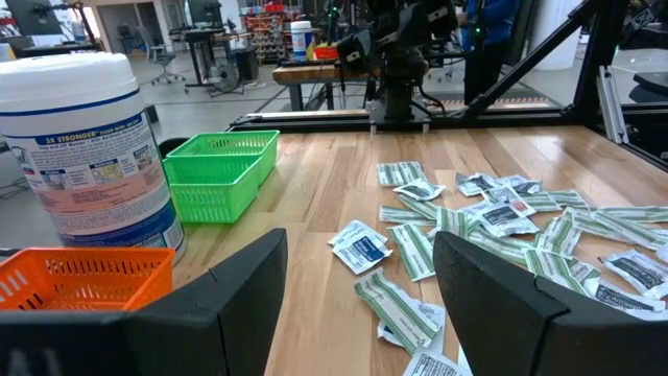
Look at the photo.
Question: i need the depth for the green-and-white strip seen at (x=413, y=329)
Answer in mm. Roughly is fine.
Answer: 274 millimeters

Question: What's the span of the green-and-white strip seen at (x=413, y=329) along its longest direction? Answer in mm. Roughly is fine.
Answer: 87 millimeters

